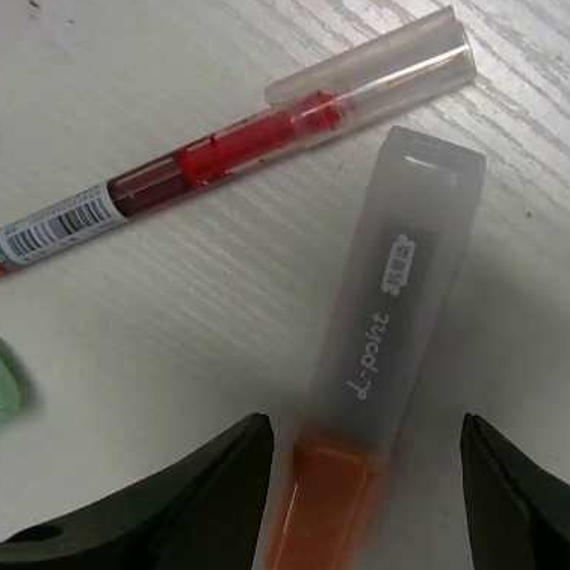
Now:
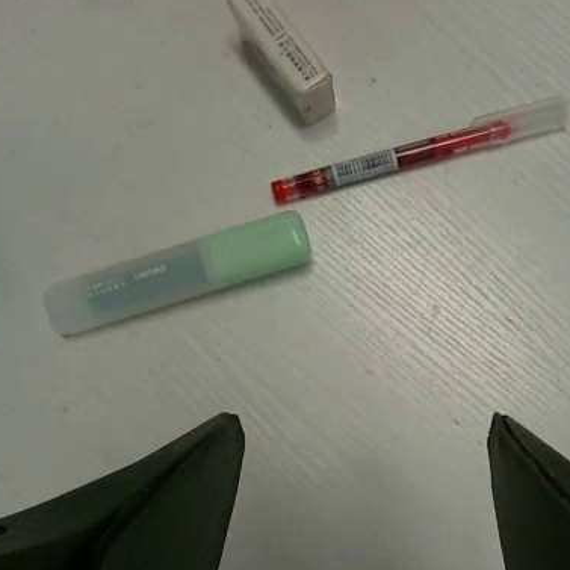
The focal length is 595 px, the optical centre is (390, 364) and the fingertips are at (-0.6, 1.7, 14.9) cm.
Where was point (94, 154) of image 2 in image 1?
out of view
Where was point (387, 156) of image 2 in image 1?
[96, 204]
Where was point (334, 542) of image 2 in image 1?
out of view
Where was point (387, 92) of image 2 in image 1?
[76, 30]
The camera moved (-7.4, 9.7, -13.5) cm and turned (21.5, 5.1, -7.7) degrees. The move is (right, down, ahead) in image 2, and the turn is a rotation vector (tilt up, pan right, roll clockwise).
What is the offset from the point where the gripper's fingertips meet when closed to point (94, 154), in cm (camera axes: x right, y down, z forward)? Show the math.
Same point in image 1: out of view, so can't triangulate
Depth by eye: about 27.3 cm
Right of the camera: about -13.8 cm
Down from the camera: about -9.7 cm
Offset = (right, down, depth) - fingertips = (-13.8, -9.7, 27.3) - (-0.6, 1.7, 14.9) = (-13.2, -11.4, 12.4) cm
Between the fingers? no
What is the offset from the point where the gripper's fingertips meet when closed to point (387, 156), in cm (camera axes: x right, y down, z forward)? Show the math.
Same point in image 1: (96, 204)
Lens distortion: small
Corrected for the turn = (96, 204) rotated by (-21.5, -5.1, 7.7) degrees = (50, 387)
Disparity in x = 50 - 387 = -337 px
Pixels from centre = 50 - 390 = -340 px
Depth = (focal length * move right - pixels from centre * move ahead) / disparity = (595 * (-7.4) - (-340) * (-13.5)) / (-337) = (-4403 - 4590) / (-337) = -8993 / (-337) = 26.7 cm
Right of the camera = (x - centre x) * depth / focal length = (387 - 390) * 26.7 / 595 = -0.1 cm
Down from the camera = (y - centre y) * depth / focal length = (156 - 364) * 26.7 / 595 = -9.3 cm
Offset = (right, down, depth) - fingertips = (-0.1, -9.3, 26.7) - (-0.6, 1.7, 14.9) = (0.5, -11.0, 11.8) cm
Between the fingers? no
